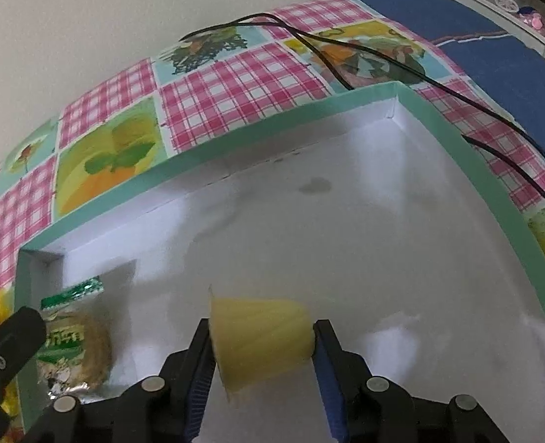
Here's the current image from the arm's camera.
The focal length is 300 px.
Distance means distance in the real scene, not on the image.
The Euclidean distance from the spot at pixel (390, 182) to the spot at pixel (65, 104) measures 371 millimeters.
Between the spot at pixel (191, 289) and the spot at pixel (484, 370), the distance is 158 millimeters.
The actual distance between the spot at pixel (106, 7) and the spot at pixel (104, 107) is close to 130 millimeters.
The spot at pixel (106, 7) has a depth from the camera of 240 millimeters.
